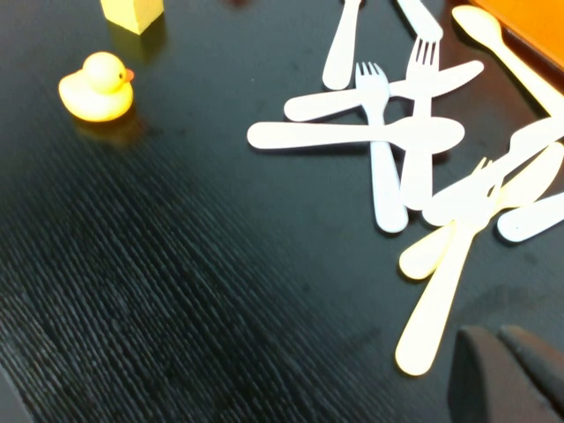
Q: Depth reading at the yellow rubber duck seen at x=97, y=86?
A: Its depth is about 37.9 cm.
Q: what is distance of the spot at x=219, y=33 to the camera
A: Roughly 44.5 cm from the viewpoint.
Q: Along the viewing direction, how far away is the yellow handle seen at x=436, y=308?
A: It's about 33.2 cm away.
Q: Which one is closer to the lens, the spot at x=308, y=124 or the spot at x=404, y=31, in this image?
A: It looks like the spot at x=308, y=124 is nearer.
